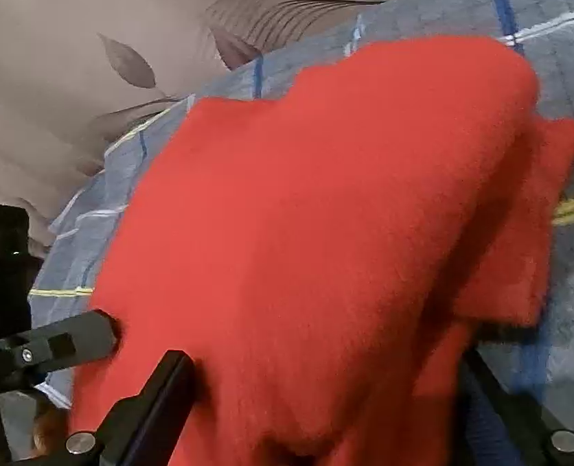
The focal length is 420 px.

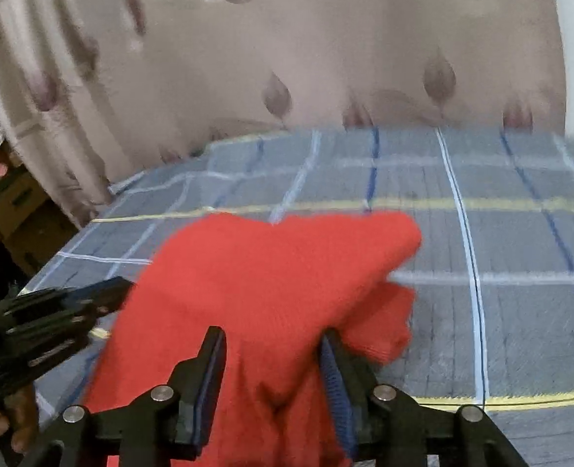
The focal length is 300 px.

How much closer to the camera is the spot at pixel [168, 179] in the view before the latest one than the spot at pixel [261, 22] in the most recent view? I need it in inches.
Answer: 8.8 inches.
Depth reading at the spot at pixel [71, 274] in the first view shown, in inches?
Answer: 18.9 inches.
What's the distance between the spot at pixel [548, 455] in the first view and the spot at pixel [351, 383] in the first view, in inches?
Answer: 1.7 inches.
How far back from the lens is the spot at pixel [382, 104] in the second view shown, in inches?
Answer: 17.5 inches.
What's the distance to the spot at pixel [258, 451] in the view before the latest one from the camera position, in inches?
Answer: 3.3 inches.
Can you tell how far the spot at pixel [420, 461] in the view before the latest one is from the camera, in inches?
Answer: 3.5 inches.
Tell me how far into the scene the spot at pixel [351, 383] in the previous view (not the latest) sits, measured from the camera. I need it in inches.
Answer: 3.3 inches.
